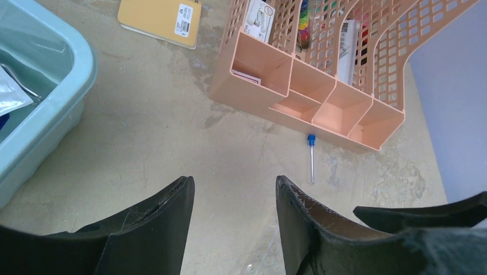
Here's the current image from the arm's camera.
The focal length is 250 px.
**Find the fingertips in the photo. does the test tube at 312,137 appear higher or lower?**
Higher.

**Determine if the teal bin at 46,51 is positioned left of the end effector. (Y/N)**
Y.

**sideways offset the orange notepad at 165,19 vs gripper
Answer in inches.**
left by 4.3

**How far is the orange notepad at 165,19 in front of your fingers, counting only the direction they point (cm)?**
28.1

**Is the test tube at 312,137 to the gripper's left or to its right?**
right

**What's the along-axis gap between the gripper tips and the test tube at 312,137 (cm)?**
21.0

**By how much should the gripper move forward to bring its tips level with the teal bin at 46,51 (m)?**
0.117

